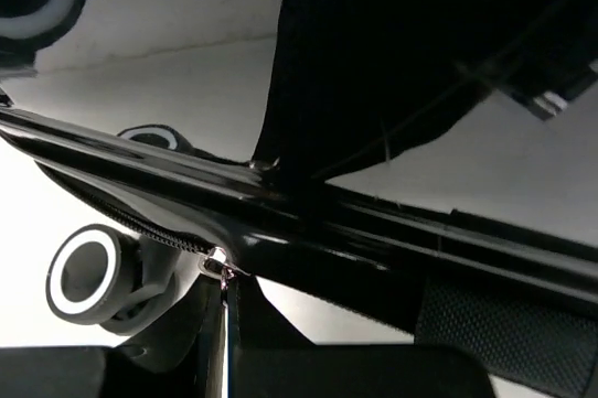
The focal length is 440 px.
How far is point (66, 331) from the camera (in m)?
0.276
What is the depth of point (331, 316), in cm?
22.4
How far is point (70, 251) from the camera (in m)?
0.245
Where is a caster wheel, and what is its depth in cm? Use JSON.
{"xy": [96, 266], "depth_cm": 24.2}
